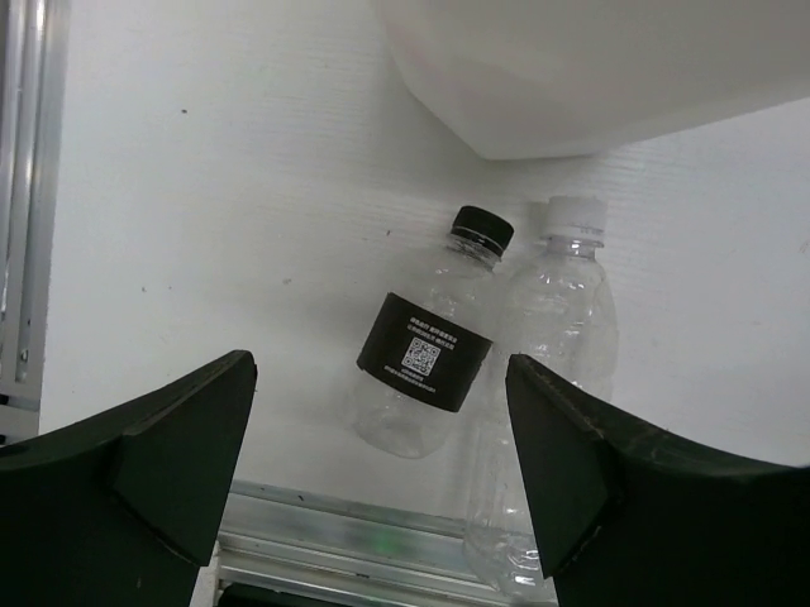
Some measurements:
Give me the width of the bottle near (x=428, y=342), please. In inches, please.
Something like 2.3 inches.
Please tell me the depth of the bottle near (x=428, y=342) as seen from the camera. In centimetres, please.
Somewhere near 24.3 centimetres.
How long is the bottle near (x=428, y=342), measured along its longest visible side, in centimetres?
It's 13.4 centimetres long.
